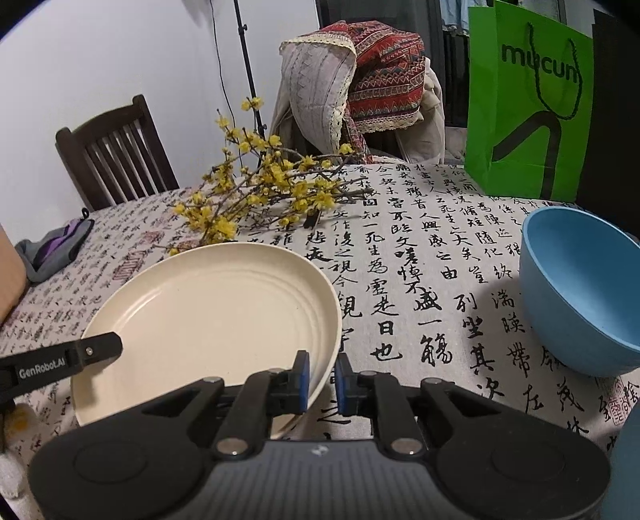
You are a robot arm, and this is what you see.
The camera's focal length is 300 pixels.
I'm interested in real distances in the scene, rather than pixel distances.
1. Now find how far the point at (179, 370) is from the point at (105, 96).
roughly 1.028 m
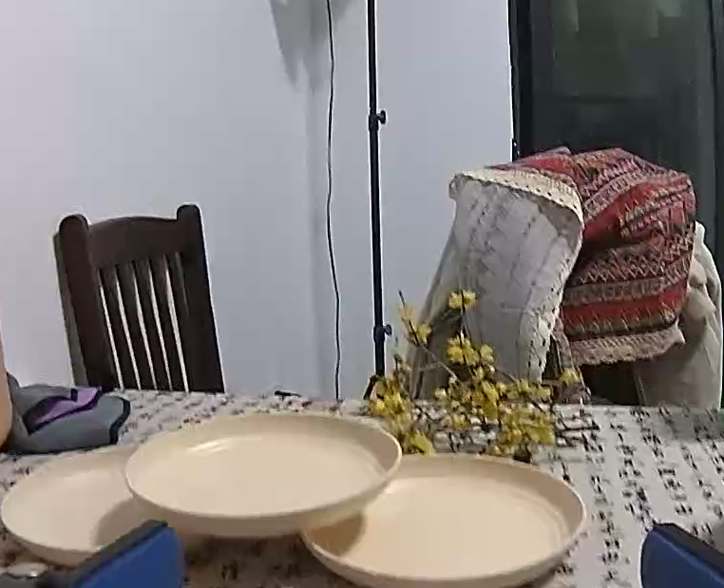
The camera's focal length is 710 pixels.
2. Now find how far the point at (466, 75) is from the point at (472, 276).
roughly 1.004 m
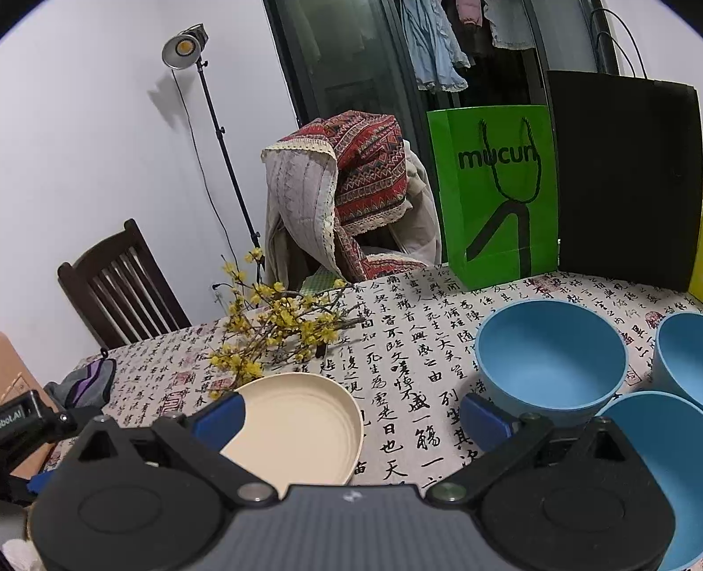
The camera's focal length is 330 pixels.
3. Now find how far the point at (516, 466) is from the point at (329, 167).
roughly 0.937 m
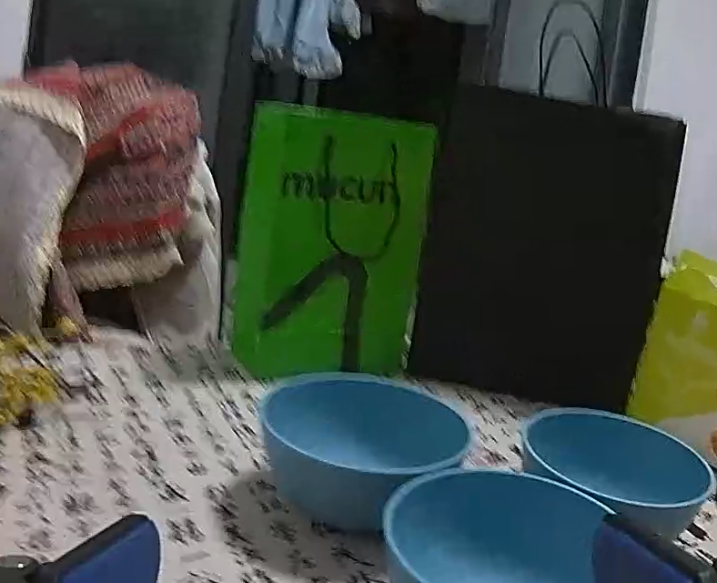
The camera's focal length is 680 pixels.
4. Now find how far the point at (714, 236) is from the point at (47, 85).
roughly 2.830 m
